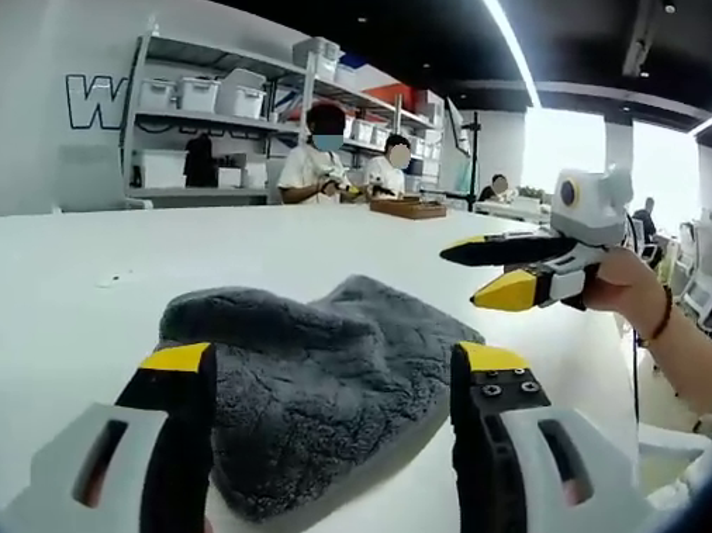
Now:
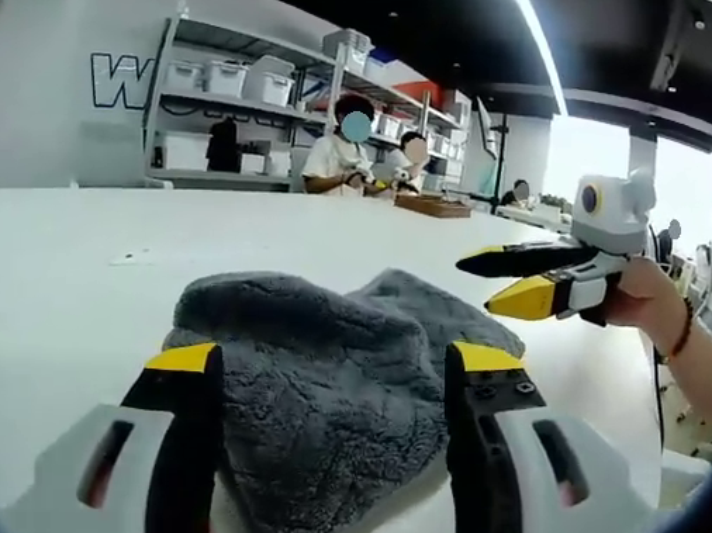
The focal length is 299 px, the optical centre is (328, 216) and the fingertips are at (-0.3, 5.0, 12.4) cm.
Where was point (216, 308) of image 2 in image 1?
[193, 320]
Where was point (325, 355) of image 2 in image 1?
[289, 355]
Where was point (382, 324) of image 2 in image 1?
[339, 326]
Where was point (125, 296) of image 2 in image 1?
[115, 315]
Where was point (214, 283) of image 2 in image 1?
[192, 298]
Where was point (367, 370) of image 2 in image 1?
[325, 367]
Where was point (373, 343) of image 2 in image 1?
[330, 344]
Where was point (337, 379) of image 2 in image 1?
[297, 374]
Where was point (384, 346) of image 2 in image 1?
[341, 346]
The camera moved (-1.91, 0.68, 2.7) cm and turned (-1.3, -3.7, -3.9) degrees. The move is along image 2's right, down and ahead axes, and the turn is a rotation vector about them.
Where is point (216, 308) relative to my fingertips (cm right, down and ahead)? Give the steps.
In image 1: (193, 320)
Lens distortion: too large to triangulate
Estimated depth ≈ 15.8 cm
Right of the camera ≈ -6.5 cm
Down from the camera ≈ 5.3 cm
From the fingertips = (right, down, depth) − fingertips = (-6.5, 5.3, 15.8) − (-0.3, 5.0, 12.4) = (-6.2, 0.3, 3.4) cm
Between the fingers? no
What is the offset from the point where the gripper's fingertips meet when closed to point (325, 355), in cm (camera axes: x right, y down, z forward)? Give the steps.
In image 1: (289, 355)
Lens distortion: too large to triangulate
Estimated depth ≈ 15.9 cm
Right of the camera ≈ -0.2 cm
Down from the camera ≈ 8.0 cm
From the fingertips = (right, down, depth) − fingertips = (-0.2, 8.0, 15.9) − (-0.3, 5.0, 12.4) = (0.1, 3.0, 3.5) cm
Between the fingers? no
